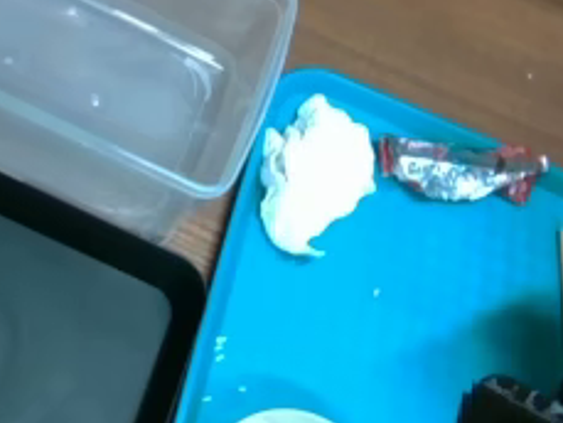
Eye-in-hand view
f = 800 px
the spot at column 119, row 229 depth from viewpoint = 0.512 metres
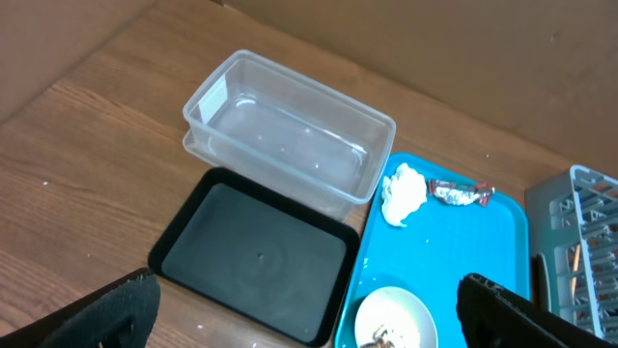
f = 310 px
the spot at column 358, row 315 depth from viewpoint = 0.449 metres
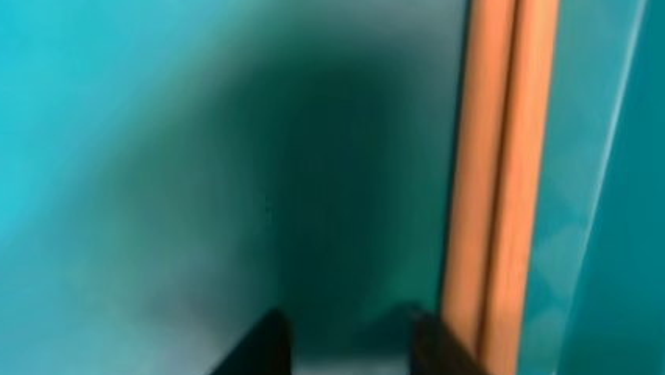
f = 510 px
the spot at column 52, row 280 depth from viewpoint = 0.102 metres
